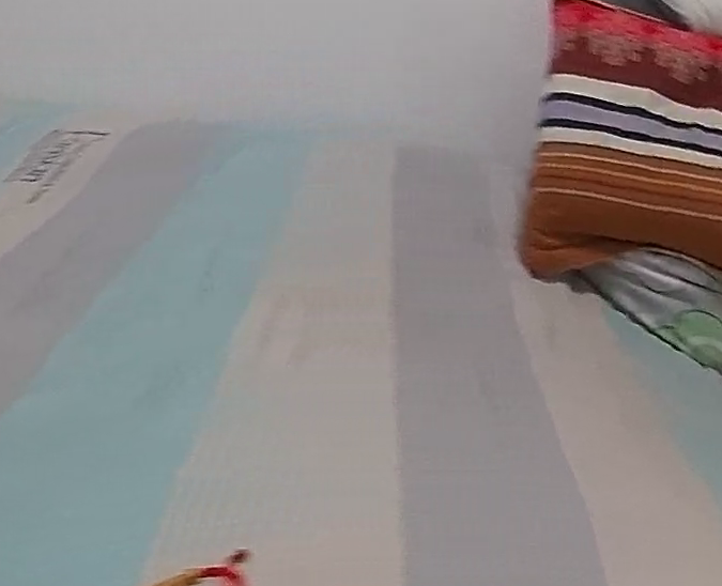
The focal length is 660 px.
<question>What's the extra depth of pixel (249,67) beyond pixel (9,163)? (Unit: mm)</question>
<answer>234</answer>
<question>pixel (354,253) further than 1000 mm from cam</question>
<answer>no</answer>
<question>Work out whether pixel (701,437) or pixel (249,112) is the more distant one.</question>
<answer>pixel (249,112)</answer>
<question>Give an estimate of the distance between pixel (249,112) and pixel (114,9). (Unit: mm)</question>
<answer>325</answer>
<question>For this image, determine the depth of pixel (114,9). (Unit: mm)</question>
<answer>1095</answer>
